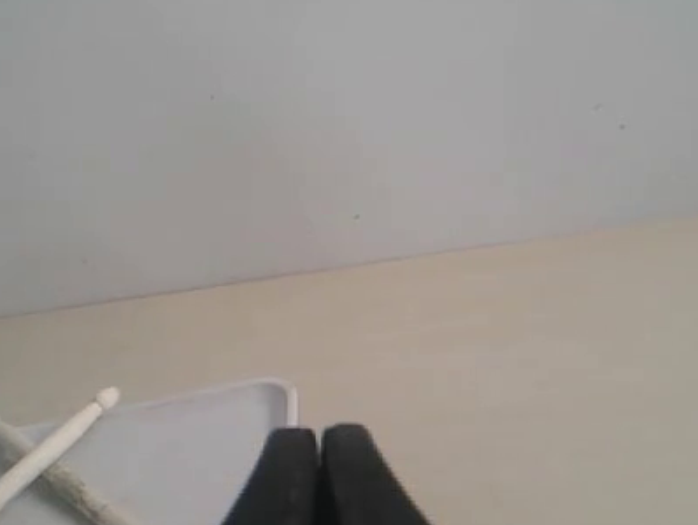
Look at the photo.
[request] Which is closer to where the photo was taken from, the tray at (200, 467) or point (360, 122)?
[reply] The tray at (200, 467)
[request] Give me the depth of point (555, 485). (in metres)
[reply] 0.445 metres
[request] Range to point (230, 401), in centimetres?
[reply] 57.1 centimetres
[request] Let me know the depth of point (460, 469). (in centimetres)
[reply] 47.0 centimetres
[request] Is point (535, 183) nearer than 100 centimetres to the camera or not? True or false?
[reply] True
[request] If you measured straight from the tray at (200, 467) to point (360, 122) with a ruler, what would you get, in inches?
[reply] 11.7 inches
